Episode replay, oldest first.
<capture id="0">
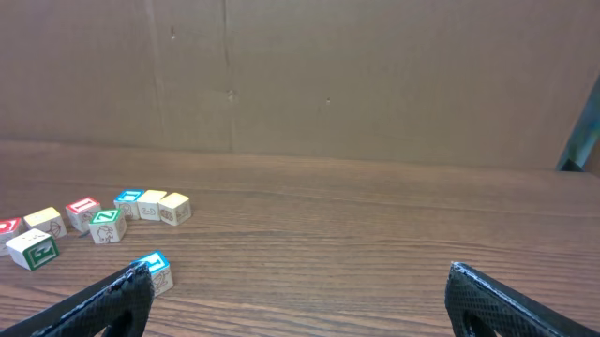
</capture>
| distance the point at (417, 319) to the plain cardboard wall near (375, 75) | 0.414 metres. |
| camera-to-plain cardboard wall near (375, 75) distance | 0.558 metres. |
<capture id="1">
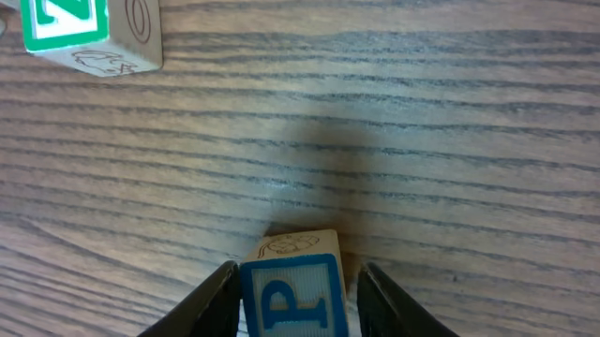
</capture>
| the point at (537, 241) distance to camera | 0.107 metres. |
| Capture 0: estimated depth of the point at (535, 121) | 0.570 metres. |
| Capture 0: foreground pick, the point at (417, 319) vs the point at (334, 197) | The point at (417, 319). |
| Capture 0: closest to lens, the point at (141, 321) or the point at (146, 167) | The point at (141, 321). |
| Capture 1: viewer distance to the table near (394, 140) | 0.112 metres. |
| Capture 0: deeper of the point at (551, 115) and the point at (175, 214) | The point at (551, 115). |
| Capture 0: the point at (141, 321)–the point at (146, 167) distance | 0.541 metres. |
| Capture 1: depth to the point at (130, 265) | 0.127 metres. |
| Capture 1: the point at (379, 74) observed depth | 0.112 metres. |
